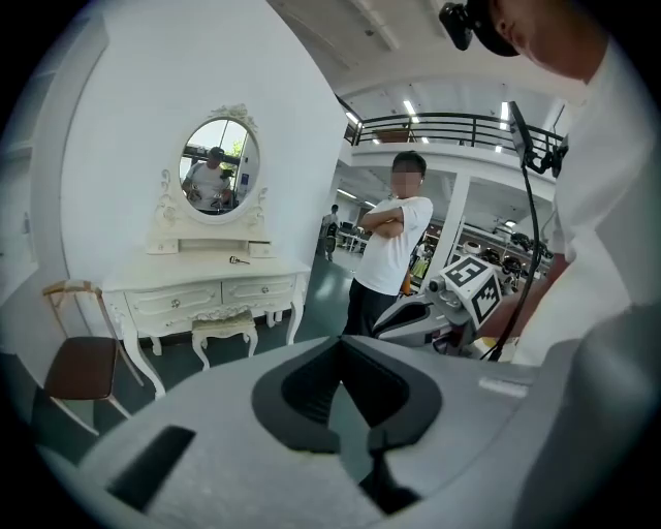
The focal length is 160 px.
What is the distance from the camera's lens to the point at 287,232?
1.25m

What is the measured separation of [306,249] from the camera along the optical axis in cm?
145.5

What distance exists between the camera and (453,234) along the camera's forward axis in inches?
83.99

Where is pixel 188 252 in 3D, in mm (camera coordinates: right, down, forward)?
(-793, -60, 673)

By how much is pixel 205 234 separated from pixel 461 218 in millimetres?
3155

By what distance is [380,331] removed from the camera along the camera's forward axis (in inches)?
8.67

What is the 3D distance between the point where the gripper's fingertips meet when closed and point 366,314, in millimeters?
967

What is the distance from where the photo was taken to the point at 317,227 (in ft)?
4.88

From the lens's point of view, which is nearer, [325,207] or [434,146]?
[325,207]

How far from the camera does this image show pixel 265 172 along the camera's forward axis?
0.93 m

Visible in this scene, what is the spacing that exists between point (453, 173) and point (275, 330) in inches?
139.13

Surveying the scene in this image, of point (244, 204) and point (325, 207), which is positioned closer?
point (244, 204)

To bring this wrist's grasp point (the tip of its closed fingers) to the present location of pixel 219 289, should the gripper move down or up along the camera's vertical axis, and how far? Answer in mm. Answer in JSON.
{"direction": "down", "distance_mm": 67}

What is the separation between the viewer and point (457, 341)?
7.40 inches

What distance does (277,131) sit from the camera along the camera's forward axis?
0.88 m

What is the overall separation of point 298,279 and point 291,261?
146 millimetres

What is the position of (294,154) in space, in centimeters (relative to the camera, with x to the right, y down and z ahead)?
(-29.9, -85.2, 105.2)

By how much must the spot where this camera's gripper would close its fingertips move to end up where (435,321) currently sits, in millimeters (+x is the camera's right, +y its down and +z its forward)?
(134, 28, 77)

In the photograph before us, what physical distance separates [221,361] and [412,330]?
1367mm

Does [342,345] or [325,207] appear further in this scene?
[325,207]

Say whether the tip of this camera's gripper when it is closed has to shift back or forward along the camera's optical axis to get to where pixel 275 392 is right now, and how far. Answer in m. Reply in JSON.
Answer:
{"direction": "back", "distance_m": 0.061}

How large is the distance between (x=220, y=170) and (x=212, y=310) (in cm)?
85.3

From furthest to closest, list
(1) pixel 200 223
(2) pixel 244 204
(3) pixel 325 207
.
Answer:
(3) pixel 325 207
(2) pixel 244 204
(1) pixel 200 223

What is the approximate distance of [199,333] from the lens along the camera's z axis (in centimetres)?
68.1

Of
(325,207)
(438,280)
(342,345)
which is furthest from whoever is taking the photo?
(325,207)

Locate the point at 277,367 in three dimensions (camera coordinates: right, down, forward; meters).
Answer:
(-0.028, 0.051, 0.066)

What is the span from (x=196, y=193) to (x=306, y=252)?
3.261ft
